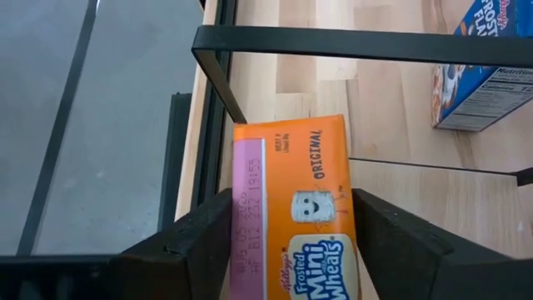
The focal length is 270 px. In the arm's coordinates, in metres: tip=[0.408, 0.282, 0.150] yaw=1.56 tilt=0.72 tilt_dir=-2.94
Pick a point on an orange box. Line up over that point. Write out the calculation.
Orange box: pixel (293, 262)
Spot straight below the gripper: (293, 199)
Gap right in the picture ≈ 0.001 m
Gap up in the picture ≈ -0.023 m
Picture right, in the arm's axes = (cos(yaw), sin(yaw)) = (cos(1.56), sin(1.56)) = (0.011, 1.000)
Picture up, in the arm's axes = (-sin(yaw), cos(yaw)) = (-1.000, 0.011)
Move = gap right * picture right + gap up * picture up = 0.001 * (0.011, 1.000) + (-0.023) * (-1.000, 0.011) = (0.023, 0.001) m
New position = tip + move = (0.408, 0.282) + (0.023, 0.001) = (0.431, 0.283) m
Distance to move = sqrt(0.023^2 + 0.001^2) = 0.023 m
Lined up before the move (within 0.02 m)? 0.023 >= 0.02, so no
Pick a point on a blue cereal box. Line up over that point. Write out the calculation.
Blue cereal box: pixel (480, 92)
Spot straight below the gripper: (293, 199)
Gap right in the picture ≈ 0.128 m
Gap up in the picture ≈ 0.085 m
Picture right, in the arm's axes = (cos(yaw), sin(yaw)) = (cos(1.56), sin(1.56)) = (0.011, 1.000)
Picture up, in the arm's axes = (-sin(yaw), cos(yaw)) = (-1.000, 0.011)
Move = gap right * picture right + gap up * picture up = 0.128 * (0.011, 1.000) + 0.085 * (-1.000, 0.011) = (-0.084, 0.129) m
New position = tip + move = (0.408, 0.282) + (-0.084, 0.129) = (0.324, 0.411) m
Distance to move = sqrt((-0.084)^2 + 0.129^2) = 0.154 m
Lined up before the move (within 0.02 m)? 0.154 >= 0.02, so no
